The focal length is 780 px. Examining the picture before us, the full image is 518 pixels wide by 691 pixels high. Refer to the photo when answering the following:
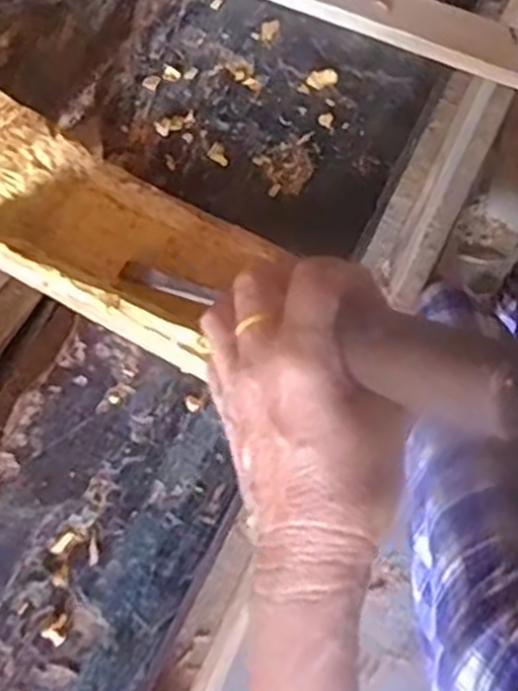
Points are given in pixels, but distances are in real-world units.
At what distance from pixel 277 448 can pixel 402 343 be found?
0.212 ft

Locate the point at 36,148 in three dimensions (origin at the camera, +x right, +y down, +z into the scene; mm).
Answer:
(-132, -120, 467)

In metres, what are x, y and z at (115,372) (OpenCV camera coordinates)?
(-0.081, 0.012, 0.469)

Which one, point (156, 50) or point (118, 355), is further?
point (156, 50)

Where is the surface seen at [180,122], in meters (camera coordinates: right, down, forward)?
(-0.052, -0.148, 0.502)

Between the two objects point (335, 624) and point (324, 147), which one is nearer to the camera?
point (335, 624)

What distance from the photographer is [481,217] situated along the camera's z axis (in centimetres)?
118.1

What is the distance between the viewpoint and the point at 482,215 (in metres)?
1.179

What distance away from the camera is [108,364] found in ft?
1.545

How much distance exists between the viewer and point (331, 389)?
0.310 m

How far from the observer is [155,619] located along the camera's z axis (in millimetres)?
439

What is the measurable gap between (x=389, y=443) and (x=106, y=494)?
0.654ft

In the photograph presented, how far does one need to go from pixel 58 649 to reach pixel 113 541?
0.054m

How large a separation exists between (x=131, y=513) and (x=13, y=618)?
0.073 metres

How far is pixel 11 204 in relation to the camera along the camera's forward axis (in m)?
0.463

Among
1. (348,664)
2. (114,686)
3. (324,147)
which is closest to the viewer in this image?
(348,664)

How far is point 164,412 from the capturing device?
0.461 meters

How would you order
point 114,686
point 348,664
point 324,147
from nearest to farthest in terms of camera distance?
point 348,664 → point 114,686 → point 324,147

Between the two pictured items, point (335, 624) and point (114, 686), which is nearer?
point (335, 624)

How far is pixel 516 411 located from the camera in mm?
263

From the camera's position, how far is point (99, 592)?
0.443m

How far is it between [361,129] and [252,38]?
0.105 meters

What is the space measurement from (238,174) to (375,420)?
235mm
